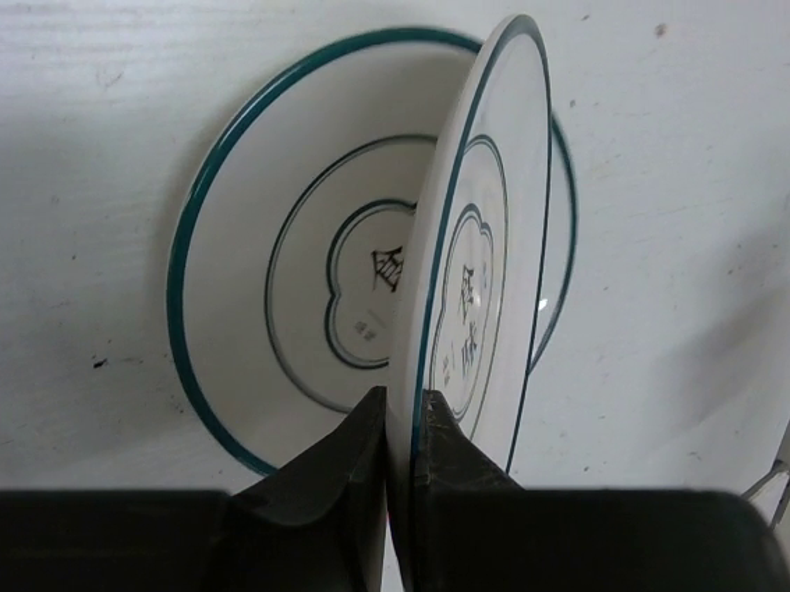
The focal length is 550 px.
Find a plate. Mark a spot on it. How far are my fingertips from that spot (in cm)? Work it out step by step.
Where the fingertips would meet: pixel (405, 401), depth ≈ 14.9 cm
Plate: pixel (294, 226), depth ≈ 19.3 cm
Forward = object depth − fingertip depth = 19.3 − 14.9 = 4.4 cm
Right of the fingertips ≈ -4.1 cm
Down from the fingertips ≈ -5.7 cm
Straight-line distance = √(forward² + right² + down²) = √(4.4² + (-4.1)² + (-5.7)²) = 8.3 cm
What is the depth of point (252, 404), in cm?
21.1
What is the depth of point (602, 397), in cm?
36.6
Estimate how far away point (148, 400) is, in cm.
18.6
